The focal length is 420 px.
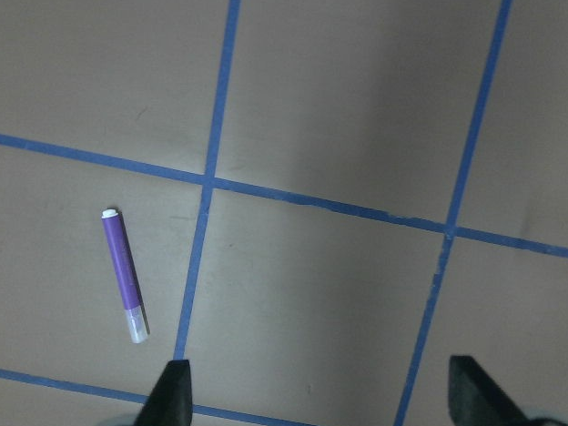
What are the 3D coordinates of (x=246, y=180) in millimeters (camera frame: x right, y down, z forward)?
(-36, -31, 403)

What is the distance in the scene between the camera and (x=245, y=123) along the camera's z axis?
1.294ft

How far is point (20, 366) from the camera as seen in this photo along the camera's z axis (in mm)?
431

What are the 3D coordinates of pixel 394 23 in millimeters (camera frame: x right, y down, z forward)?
(100, -172, 382)

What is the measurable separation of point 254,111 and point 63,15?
189mm

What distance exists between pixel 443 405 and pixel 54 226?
43.8cm

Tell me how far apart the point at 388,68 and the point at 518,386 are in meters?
0.356

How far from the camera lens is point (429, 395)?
444 millimetres

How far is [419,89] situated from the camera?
392 millimetres

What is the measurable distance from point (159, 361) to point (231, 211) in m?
0.174

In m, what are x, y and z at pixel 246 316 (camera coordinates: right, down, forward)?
(-0.038, 0.104, 0.426)

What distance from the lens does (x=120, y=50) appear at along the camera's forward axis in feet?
1.253

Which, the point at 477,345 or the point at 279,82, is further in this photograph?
the point at 477,345

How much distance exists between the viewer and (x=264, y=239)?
16.26 inches

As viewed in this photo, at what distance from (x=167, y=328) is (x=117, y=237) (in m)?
0.105

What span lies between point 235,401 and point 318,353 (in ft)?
0.334

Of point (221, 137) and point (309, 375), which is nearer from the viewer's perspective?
point (221, 137)

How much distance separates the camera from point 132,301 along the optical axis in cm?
41.2

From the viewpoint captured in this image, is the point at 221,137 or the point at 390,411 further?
the point at 390,411

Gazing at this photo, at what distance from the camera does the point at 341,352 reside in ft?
1.426

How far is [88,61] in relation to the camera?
383 millimetres
